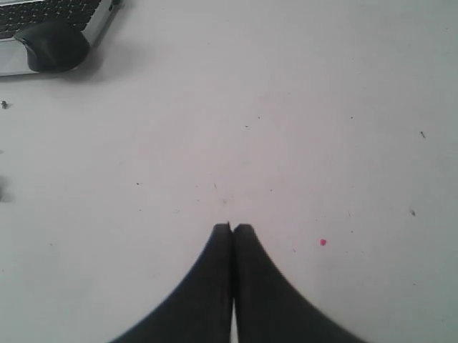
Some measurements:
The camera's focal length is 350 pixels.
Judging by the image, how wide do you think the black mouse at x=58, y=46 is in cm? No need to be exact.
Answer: 6
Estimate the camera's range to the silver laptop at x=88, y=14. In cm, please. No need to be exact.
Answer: 47
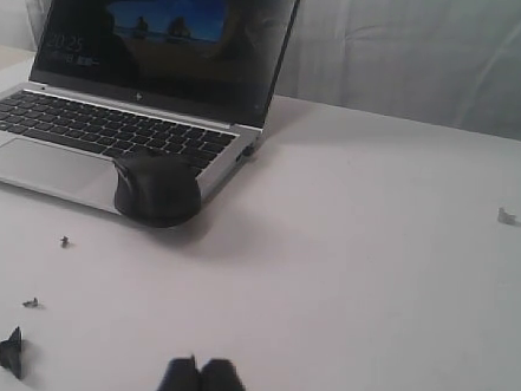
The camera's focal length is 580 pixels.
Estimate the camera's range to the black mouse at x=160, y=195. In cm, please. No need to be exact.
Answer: 45
